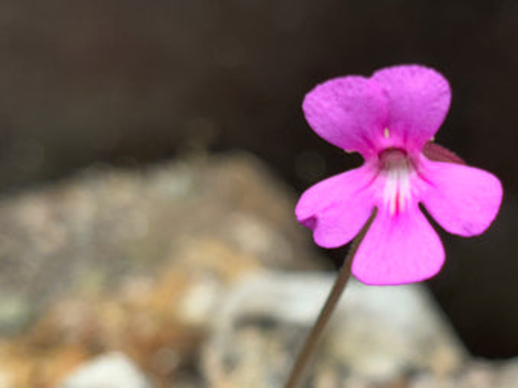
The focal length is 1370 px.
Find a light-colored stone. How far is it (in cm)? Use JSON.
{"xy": [347, 338], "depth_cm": 20.0}
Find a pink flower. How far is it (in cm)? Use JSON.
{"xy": [393, 174], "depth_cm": 12.6}
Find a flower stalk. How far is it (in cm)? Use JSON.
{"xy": [298, 375], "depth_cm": 14.2}
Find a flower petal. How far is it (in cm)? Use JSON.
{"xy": [399, 249], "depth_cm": 12.1}
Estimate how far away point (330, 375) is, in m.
0.197
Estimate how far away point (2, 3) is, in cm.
23.5
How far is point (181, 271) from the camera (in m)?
0.223
